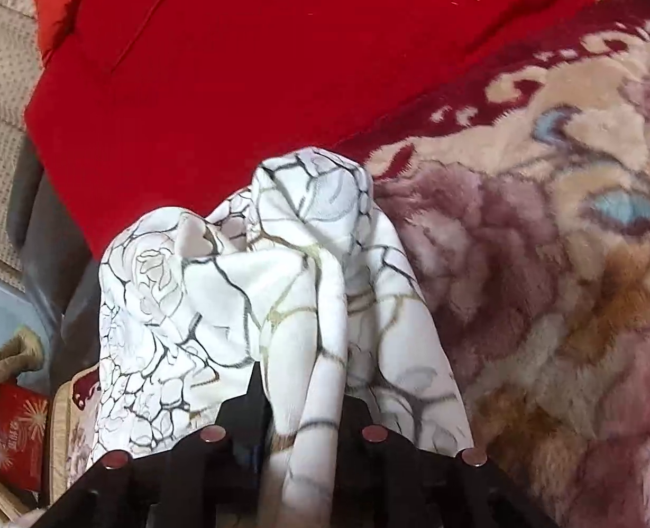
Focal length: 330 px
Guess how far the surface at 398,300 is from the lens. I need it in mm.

124 mm

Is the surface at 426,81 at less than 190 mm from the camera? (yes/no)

no

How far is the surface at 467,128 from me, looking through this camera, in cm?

23.3 cm

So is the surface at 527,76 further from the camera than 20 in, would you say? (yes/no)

no

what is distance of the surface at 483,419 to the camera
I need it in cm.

12.6 cm

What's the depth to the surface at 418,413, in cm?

9.8 cm

